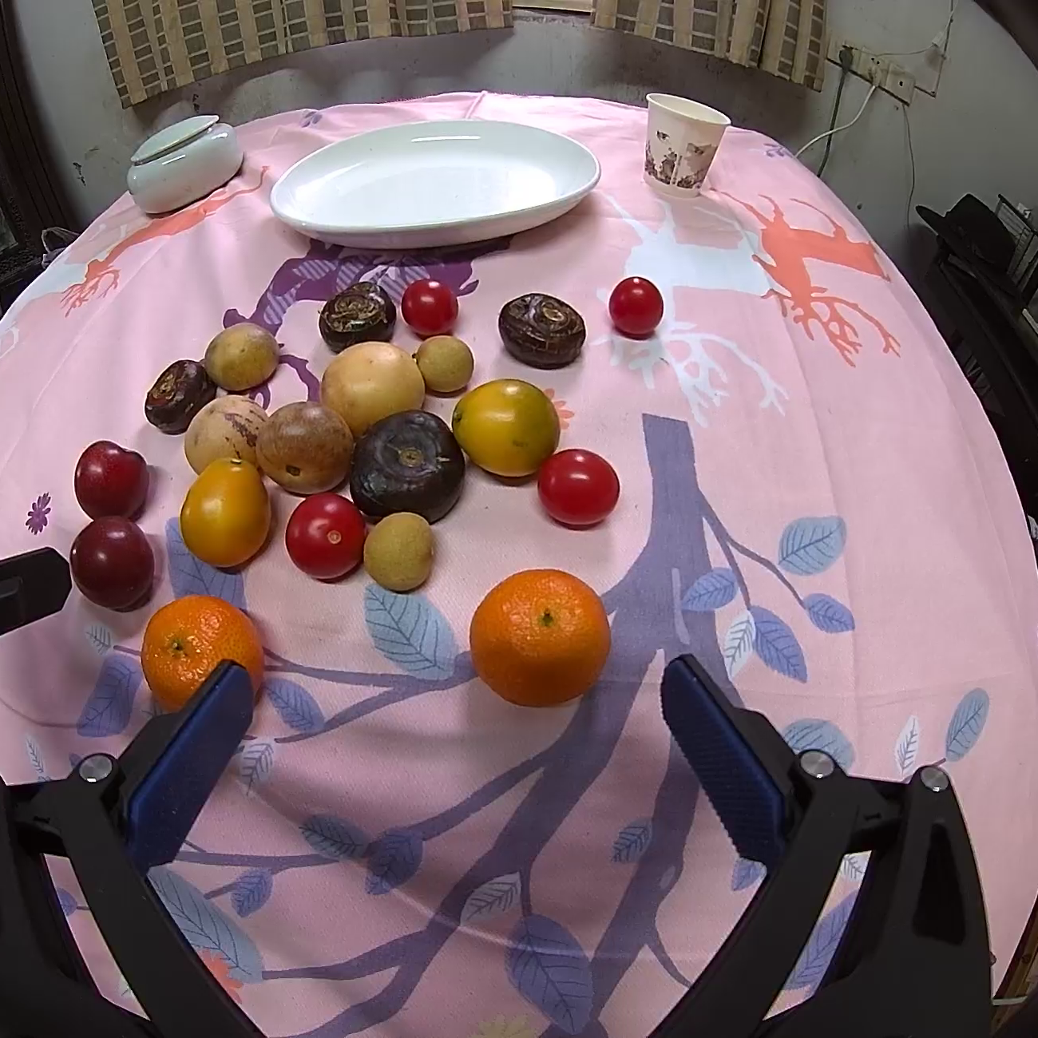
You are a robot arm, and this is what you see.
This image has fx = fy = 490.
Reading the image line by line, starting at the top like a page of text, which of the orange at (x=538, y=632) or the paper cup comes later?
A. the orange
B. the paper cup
A
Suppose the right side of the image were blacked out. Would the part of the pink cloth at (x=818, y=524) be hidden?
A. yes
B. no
A
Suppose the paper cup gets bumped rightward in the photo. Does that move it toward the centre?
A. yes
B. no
B
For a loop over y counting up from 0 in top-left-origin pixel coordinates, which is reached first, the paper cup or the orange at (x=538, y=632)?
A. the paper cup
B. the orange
A
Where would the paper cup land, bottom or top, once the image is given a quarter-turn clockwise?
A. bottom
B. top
A
